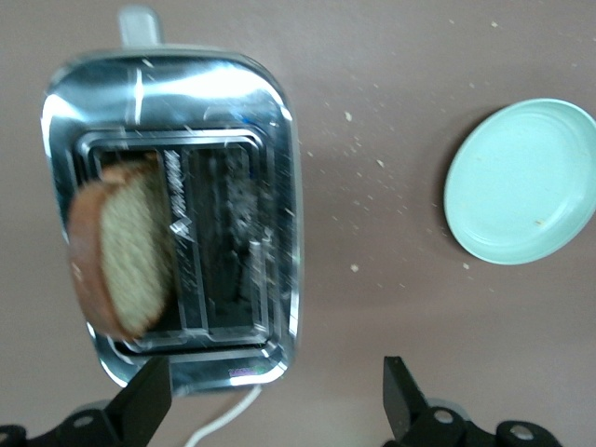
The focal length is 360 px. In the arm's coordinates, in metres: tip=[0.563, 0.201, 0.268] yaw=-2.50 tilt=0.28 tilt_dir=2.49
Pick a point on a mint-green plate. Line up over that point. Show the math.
Mint-green plate: pixel (520, 188)
Going straight down, the gripper lands at: (274, 272)
Offset right in the image ≈ 0.302 m
Offset up in the image ≈ 0.000 m
Image right, in the arm's axes = (cos(yaw), sin(yaw)) = (cos(-2.50), sin(-2.50)) = (-0.801, -0.598)
Image up, in the arm's axes = (-sin(yaw), cos(yaw)) = (0.598, -0.801)
Move = offset right * image right + offset up * image up = 0.302 * (-0.801, -0.598) + 0.000 * (0.598, -0.801) = (-0.242, -0.181) m
Target = tip + move = (0.563, 0.201) + (-0.242, -0.181) = (0.321, 0.020) m
Length of the move = sqrt((-0.242)^2 + (-0.181)^2) = 0.302 m
Lined up before the move (within 0.02 m)? 0.302 >= 0.02, so no
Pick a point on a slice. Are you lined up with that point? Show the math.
Slice: pixel (121, 246)
Going straight down, the gripper lands at: (274, 272)
Offset right in the image ≈ -0.086 m
Offset up in the image ≈ 0.037 m
Image right, in the arm's axes = (cos(yaw), sin(yaw)) = (cos(-2.50), sin(-2.50)) = (-0.801, -0.598)
Image up, in the arm's axes = (-sin(yaw), cos(yaw)) = (0.598, -0.801)
Move = offset right * image right + offset up * image up = -0.086 * (-0.801, -0.598) + 0.037 * (0.598, -0.801) = (0.091, 0.022) m
Target = tip + move = (0.563, 0.201) + (0.091, 0.022) = (0.654, 0.223) m
Length of the move = sqrt(0.091^2 + 0.022^2) = 0.094 m
Lined up (within 0.02 m)? 0.094 >= 0.02, so no
